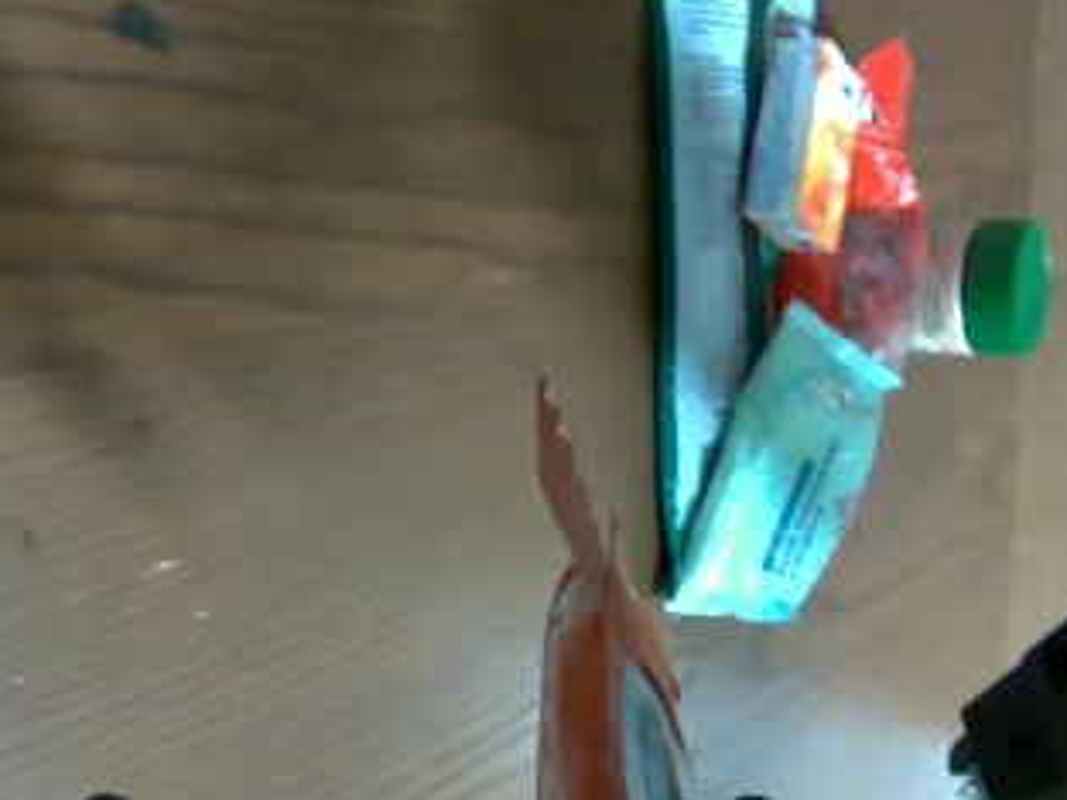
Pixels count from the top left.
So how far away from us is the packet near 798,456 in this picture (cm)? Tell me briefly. The range from the camera to the packet near 798,456 is 45.0 centimetres.
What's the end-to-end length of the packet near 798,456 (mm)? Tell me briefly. Physically, the packet near 798,456 is about 123 millimetres in length.
